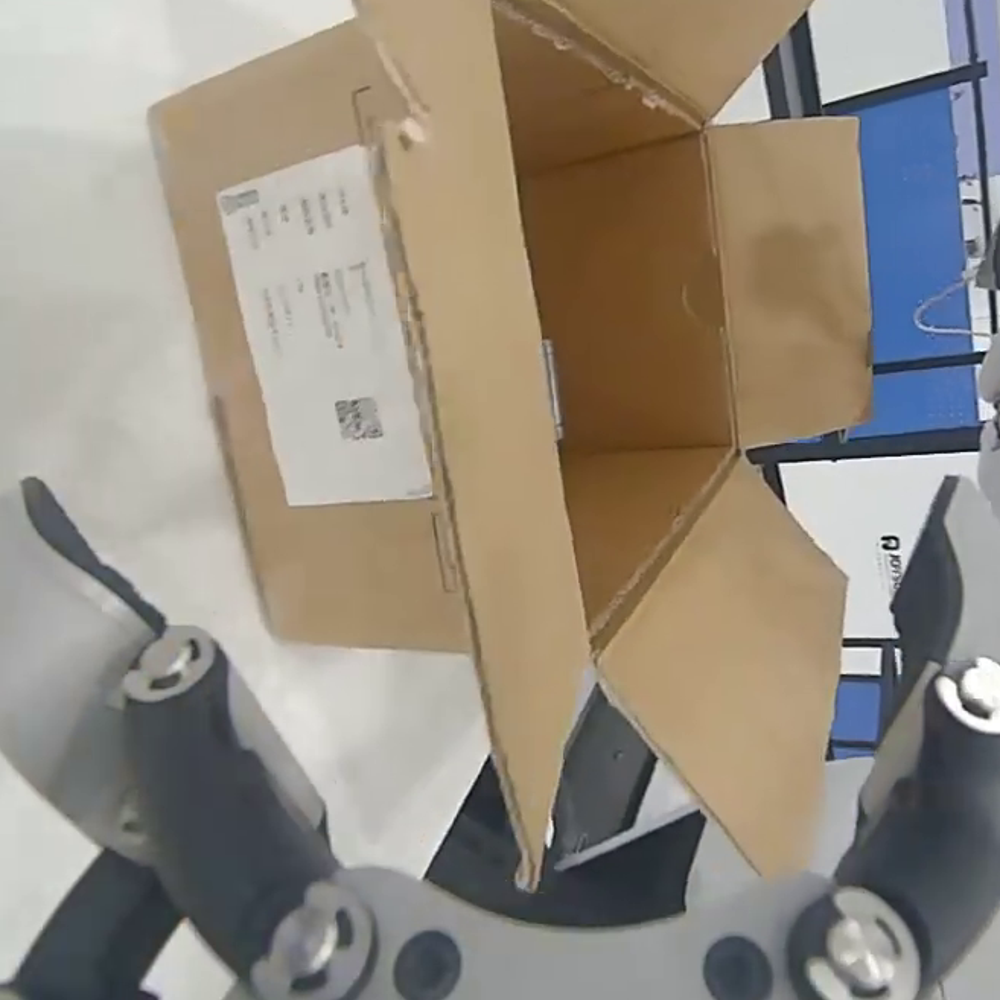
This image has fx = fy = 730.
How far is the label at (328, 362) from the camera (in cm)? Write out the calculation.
True size ≈ 12.5 cm
Edges: (292, 168), (355, 501)
Apparent size = √((355 - 292)² + (501 - 168)²) = 339 px
Distance = focal length × true size / apparent size = 730 × 12.5 / 339 = 26.9 cm
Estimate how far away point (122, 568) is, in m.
0.263
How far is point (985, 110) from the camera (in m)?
2.674
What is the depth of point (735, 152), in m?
0.469
